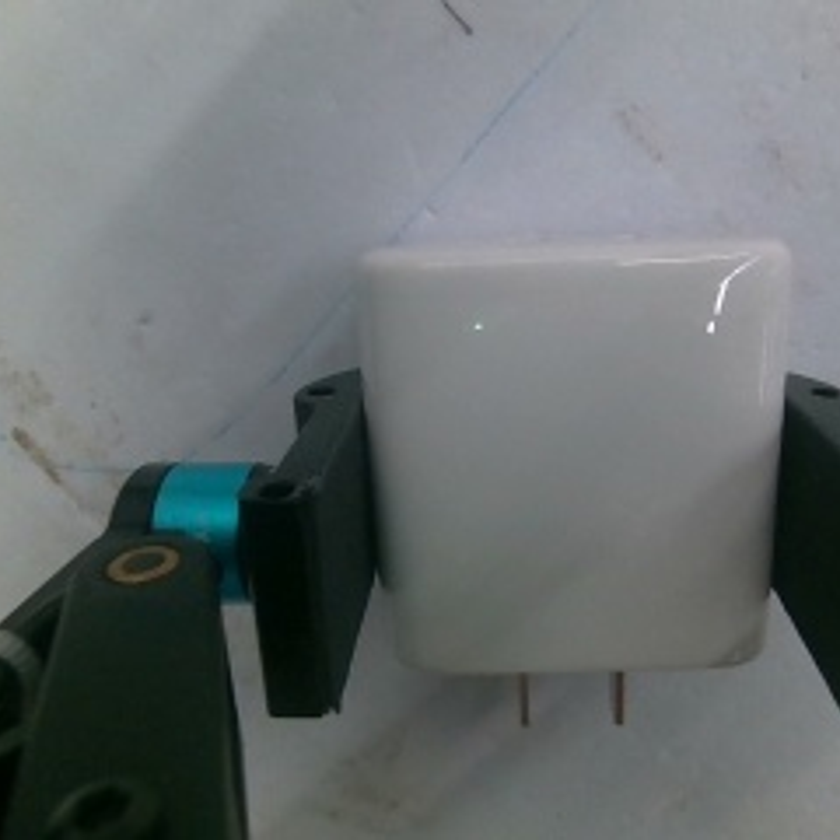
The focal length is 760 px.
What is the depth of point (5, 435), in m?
0.111
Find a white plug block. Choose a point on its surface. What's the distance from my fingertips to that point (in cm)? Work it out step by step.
Where the fingertips would meet: pixel (565, 433), depth ≈ 11.2 cm
White plug block: pixel (575, 365), depth ≈ 7.5 cm
Ahead = object depth - fingertip depth = 7.5 - 11.2 = -3.7 cm
Right of the fingertips ≈ -0.2 cm
Down from the fingertips ≈ -0.7 cm
Straight-line distance = sqrt(ahead^2 + right^2 + down^2) = sqrt((-3.7)^2 + (-0.2)^2 + (-0.7)^2) = 3.8 cm
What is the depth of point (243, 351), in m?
0.107
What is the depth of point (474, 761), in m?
0.123
